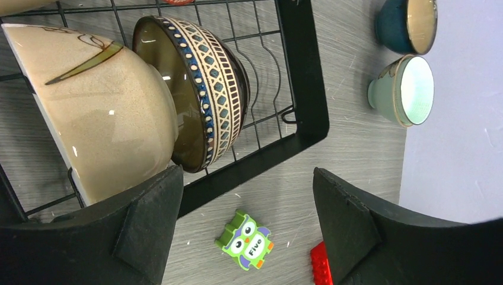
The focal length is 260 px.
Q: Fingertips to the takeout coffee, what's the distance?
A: This photo doesn't show any takeout coffee.
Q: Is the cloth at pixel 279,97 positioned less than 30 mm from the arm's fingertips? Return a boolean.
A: The camera can't see the cloth from here.
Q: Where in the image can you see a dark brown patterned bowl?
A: 204,89
